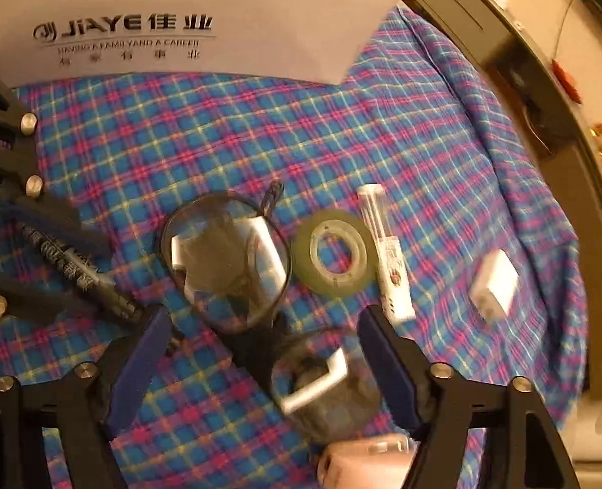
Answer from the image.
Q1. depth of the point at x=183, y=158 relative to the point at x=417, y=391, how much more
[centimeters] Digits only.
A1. 8.4

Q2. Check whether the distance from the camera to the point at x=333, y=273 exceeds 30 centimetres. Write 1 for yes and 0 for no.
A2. 0

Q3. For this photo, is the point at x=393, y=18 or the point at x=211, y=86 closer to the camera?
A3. point at x=211, y=86

